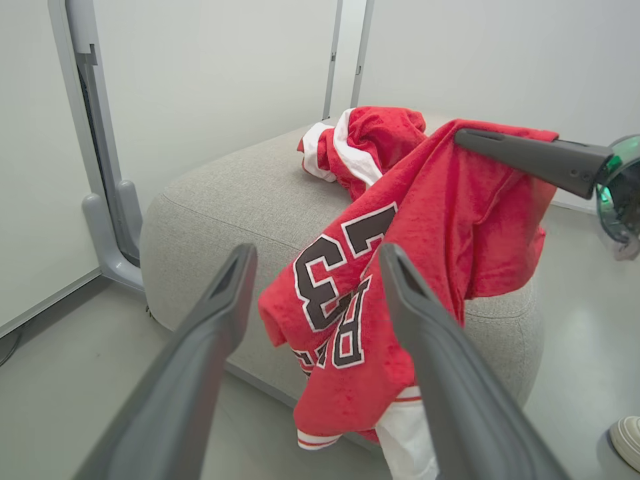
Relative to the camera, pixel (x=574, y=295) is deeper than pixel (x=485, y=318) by 570 millimeters.
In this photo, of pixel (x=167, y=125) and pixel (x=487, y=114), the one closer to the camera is pixel (x=167, y=125).
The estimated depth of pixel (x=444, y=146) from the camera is 205 millimeters.
